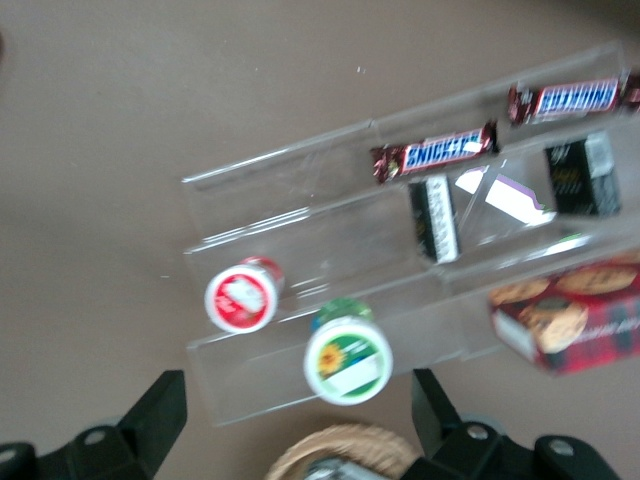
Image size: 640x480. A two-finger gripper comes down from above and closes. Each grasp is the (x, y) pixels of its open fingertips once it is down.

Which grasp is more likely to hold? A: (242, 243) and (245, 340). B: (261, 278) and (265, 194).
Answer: A

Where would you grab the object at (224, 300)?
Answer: [[235, 251], [250, 334]]

